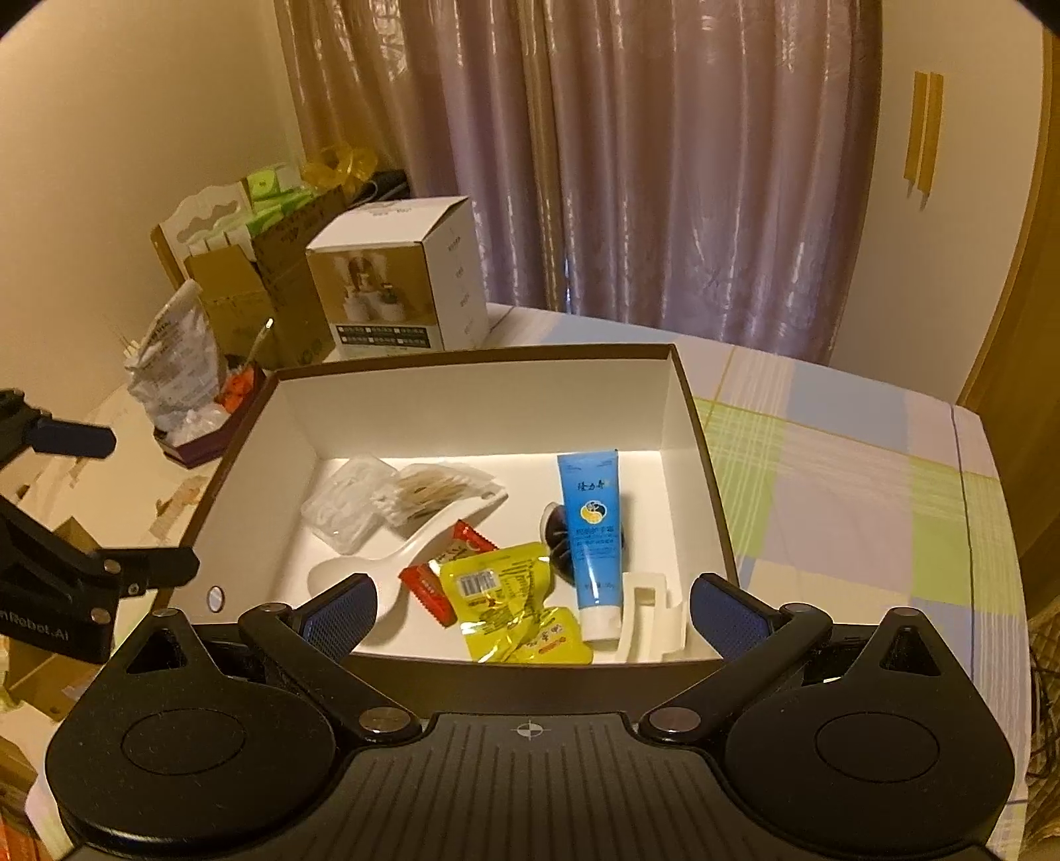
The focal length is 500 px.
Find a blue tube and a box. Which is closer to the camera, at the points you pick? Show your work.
Blue tube: pixel (587, 476), depth ~ 36.0 cm
Box: pixel (395, 267), depth ~ 41.1 cm
Compare the depths: 36.0 < 41.1
Closer to the camera: blue tube
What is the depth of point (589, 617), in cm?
30.9
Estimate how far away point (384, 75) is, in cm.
115.9
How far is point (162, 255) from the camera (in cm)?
97.1
